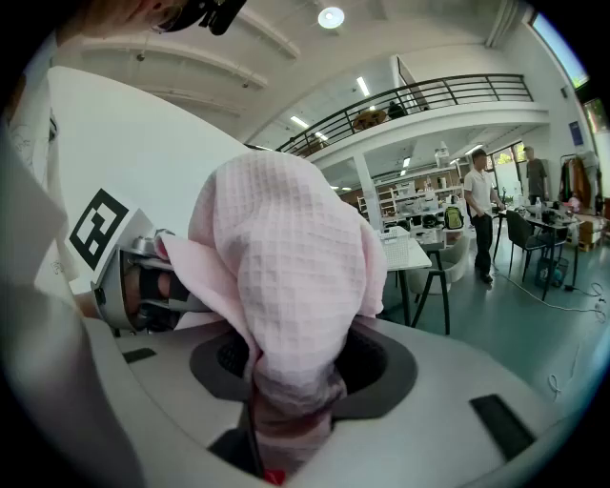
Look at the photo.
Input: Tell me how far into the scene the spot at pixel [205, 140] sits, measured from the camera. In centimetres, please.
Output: 117.8 centimetres
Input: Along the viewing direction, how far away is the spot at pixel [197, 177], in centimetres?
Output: 114.3 centimetres
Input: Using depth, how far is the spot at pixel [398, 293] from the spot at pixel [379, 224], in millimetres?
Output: 1952 millimetres
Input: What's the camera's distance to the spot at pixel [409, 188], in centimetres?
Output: 261.3 centimetres
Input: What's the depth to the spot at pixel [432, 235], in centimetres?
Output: 276.8 centimetres
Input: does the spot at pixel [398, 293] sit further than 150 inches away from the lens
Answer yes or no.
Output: No
